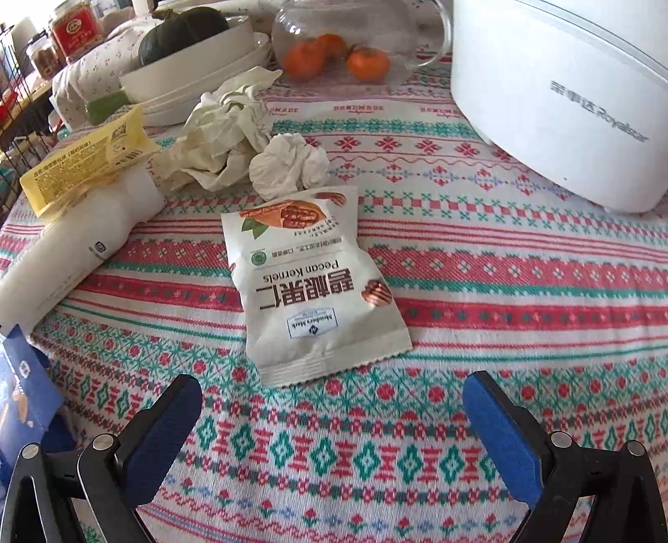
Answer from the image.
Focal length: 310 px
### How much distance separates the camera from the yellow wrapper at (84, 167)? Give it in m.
around 0.136 metres

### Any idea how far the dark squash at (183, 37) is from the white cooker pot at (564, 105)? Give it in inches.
around 12.3 inches

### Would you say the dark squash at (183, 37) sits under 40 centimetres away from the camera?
yep

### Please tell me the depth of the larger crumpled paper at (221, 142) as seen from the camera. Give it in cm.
around 16.9 centimetres

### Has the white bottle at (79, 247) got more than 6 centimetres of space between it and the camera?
yep

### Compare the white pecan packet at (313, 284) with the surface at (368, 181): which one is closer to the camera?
the white pecan packet at (313, 284)

